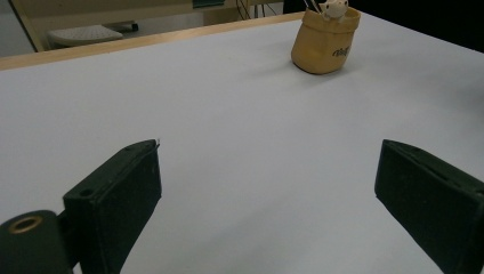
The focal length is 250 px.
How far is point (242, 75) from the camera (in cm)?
34.2
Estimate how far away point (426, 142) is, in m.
0.261
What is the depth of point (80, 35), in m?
1.591
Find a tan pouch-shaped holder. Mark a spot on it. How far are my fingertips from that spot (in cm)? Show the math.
Where the fingertips would meet: pixel (263, 153), depth ≈ 11.4 cm
Tan pouch-shaped holder: pixel (321, 47), depth ≈ 33.0 cm
Forward = object depth − fingertip depth = 33.0 − 11.4 = 21.6 cm
Right of the fingertips ≈ 9.6 cm
Down from the fingertips ≈ -12.7 cm
Distance = √(forward² + right² + down²) = √(21.6² + 9.6² + (-12.7)²) = 26.8 cm
